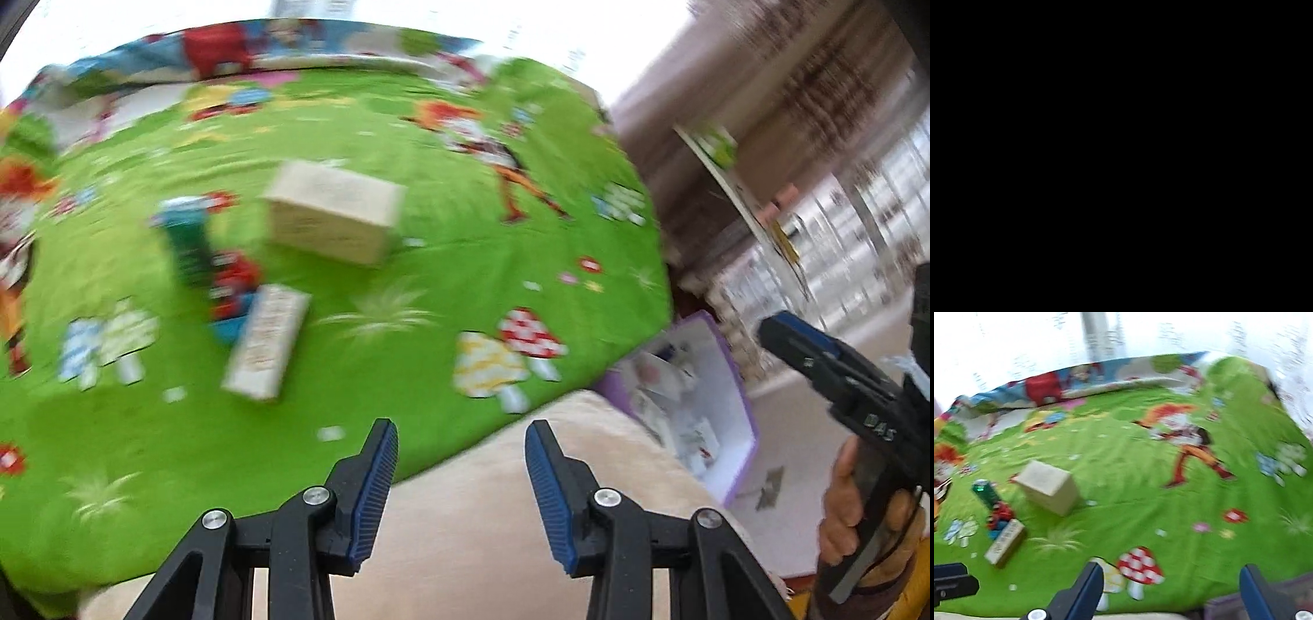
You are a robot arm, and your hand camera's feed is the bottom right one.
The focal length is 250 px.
The range from the camera to the beige box @ (1049, 486) is 0.360 m.
A string stretched from the surface at (990, 562) to the long cream box @ (1006, 548) would measure 0.044 m.
Seen from the camera, the surface at (1257, 335) lies at a depth of 0.651 m.
The camera is separated from the long cream box @ (1006, 548) by 0.342 m.
